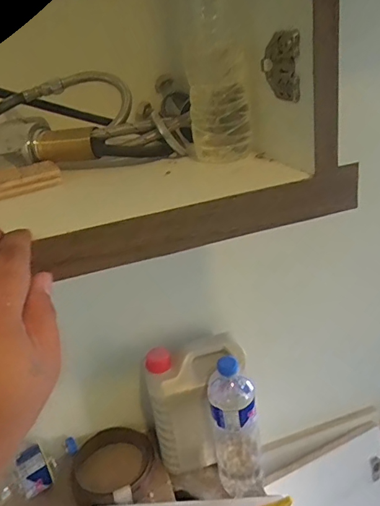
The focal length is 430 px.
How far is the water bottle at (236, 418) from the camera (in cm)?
72.8
